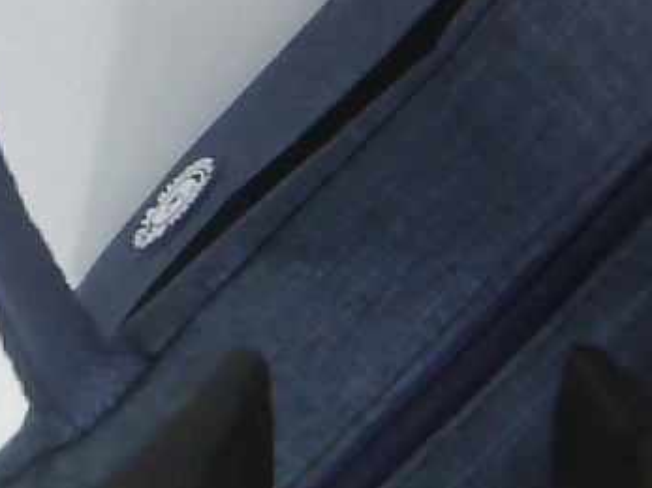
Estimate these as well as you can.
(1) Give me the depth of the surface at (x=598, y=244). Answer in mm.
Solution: The camera is 178 mm from the surface at (x=598, y=244).
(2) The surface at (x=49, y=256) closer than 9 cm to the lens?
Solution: nope
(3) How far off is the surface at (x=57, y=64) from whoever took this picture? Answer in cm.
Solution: 34.3 cm or so.
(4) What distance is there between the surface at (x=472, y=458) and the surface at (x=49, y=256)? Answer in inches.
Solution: They're about 3.6 in apart.
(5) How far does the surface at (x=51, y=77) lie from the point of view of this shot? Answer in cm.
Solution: I'd say 34.4 cm.
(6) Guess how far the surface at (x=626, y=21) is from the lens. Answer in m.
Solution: Somewhere near 0.163 m.
